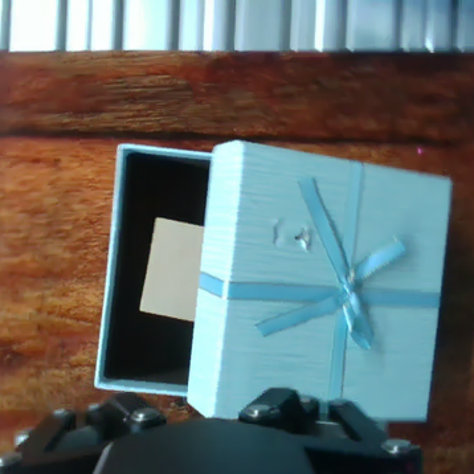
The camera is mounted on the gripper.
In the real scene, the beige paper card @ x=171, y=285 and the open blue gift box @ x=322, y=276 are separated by 90 mm, point to point.
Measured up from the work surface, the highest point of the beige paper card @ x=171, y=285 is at 65 mm.
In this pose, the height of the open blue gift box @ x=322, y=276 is 105 mm.
